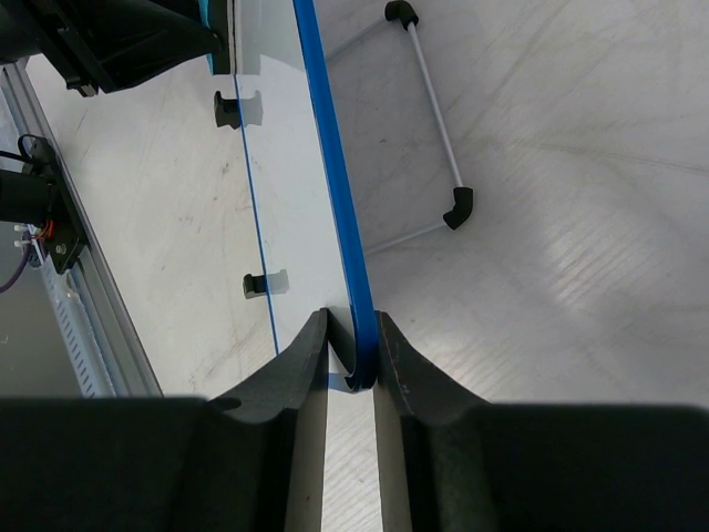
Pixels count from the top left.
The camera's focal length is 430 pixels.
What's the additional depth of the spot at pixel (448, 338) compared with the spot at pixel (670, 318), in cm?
~5.9cm

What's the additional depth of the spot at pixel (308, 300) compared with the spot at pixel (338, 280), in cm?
~4.6cm

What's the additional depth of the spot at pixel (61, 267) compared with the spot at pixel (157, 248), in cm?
~9.0cm

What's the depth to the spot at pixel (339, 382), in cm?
~13.6cm

